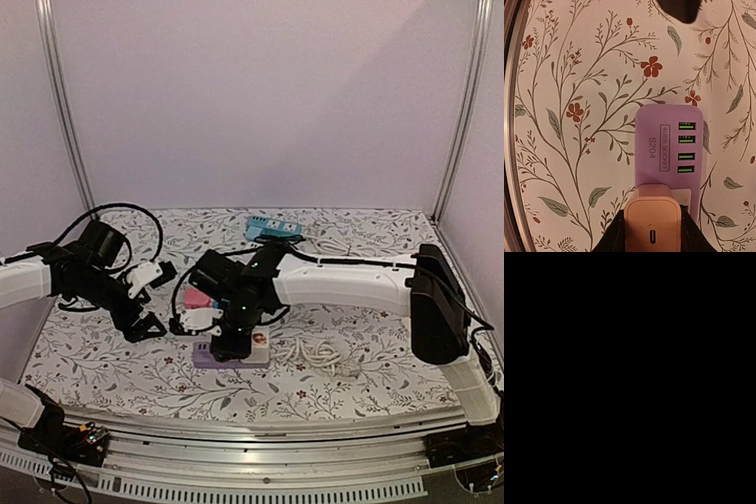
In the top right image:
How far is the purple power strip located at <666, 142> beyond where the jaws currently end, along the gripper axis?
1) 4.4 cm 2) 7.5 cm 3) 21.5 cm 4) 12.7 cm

1

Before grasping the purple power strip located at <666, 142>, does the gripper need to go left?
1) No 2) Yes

1

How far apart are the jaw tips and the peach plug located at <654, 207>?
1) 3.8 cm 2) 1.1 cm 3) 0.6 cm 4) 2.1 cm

4

